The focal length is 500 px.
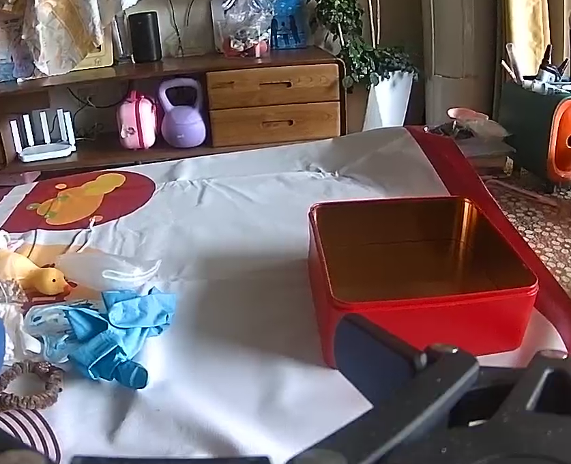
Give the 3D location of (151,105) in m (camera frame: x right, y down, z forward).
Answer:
(-0.505, -0.484, 1.856)

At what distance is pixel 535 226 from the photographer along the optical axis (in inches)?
23.51

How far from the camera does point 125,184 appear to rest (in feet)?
2.474

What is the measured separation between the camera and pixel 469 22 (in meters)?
1.721

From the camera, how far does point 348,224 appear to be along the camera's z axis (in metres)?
0.535

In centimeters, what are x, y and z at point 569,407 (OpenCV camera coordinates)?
(5.5, 3.2, 8.0)

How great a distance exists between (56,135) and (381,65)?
4.446 feet

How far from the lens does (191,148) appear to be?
1900 millimetres

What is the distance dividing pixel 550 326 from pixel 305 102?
1.566 metres

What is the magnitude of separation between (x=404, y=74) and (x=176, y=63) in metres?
0.903

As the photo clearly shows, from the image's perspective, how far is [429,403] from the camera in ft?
0.250

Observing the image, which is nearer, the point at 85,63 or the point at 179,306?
the point at 179,306

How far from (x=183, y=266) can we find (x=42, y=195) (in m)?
0.336

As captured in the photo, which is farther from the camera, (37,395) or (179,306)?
(179,306)

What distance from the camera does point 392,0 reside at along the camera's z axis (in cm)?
188.8

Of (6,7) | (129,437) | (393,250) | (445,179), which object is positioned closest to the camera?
(129,437)

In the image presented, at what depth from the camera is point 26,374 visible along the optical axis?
370 millimetres

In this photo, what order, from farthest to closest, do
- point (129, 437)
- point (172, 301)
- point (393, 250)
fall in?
point (393, 250)
point (172, 301)
point (129, 437)

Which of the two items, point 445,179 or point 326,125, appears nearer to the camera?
point 445,179

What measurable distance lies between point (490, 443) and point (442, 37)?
201.1cm

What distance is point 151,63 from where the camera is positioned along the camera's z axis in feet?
6.340

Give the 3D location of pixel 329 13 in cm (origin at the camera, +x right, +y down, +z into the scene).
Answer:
(19.9, -83.9, 186.7)

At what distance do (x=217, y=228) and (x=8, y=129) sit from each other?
5.261ft
